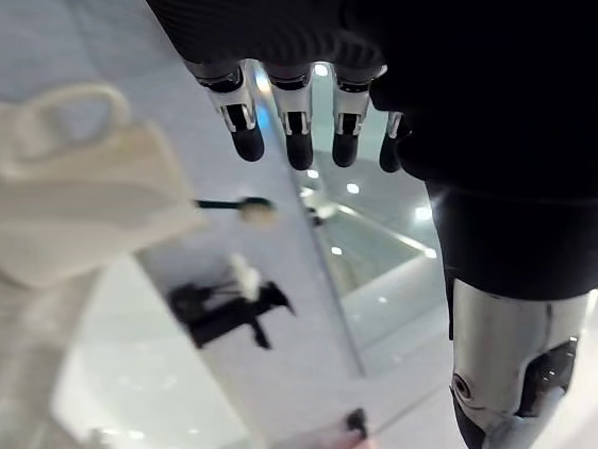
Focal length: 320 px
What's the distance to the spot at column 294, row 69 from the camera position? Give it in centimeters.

About 9.6 centimeters.

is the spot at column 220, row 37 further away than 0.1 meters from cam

no

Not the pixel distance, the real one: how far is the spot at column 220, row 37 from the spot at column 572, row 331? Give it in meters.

Around 0.102 meters.

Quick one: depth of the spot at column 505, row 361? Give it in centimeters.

About 7.4 centimeters.

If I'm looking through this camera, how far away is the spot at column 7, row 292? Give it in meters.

0.189 meters from the camera.

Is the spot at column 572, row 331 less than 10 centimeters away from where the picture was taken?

yes

